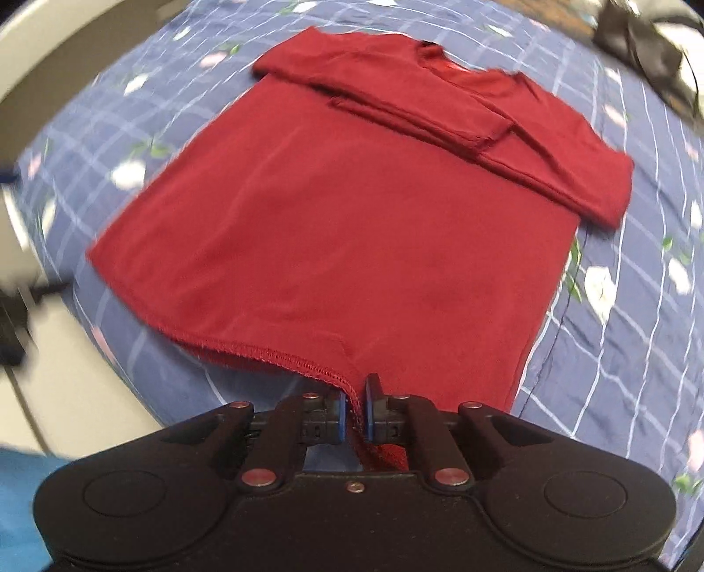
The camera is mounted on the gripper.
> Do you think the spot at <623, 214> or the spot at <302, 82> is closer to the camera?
the spot at <623, 214>
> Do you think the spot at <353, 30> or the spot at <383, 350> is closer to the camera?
the spot at <383, 350>
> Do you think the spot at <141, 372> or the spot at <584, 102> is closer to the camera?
the spot at <141, 372>
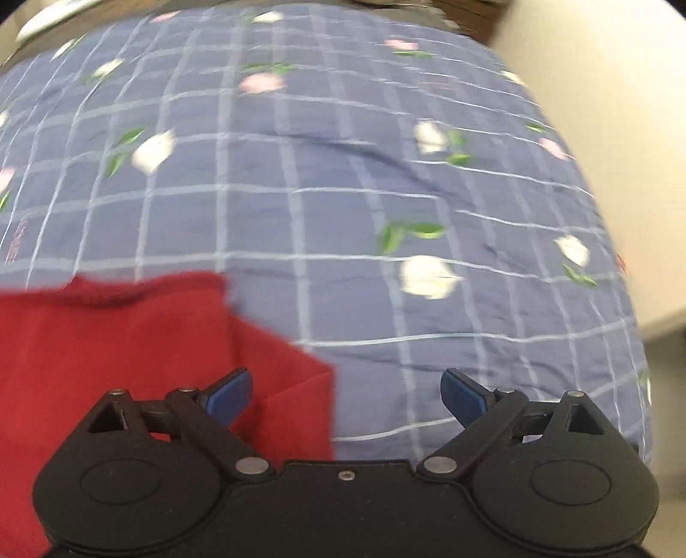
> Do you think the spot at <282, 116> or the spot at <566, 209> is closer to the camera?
the spot at <282, 116>
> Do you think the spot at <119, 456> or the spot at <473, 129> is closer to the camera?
the spot at <119, 456>
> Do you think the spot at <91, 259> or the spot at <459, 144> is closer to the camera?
the spot at <91, 259>
